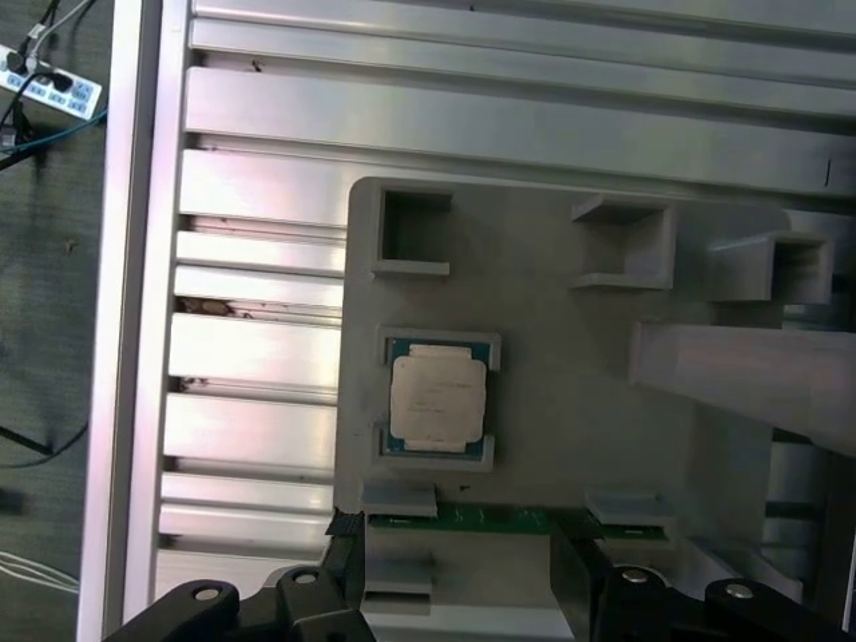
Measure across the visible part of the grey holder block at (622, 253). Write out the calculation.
Real size ≈ 3.8 cm
Opposite edges: (622, 288), (624, 197)
Size in the image = √((624 − 622)² + (288 − 197)²) = 91 px
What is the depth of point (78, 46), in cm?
105.1
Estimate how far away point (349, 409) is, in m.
0.26
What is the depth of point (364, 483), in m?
0.26
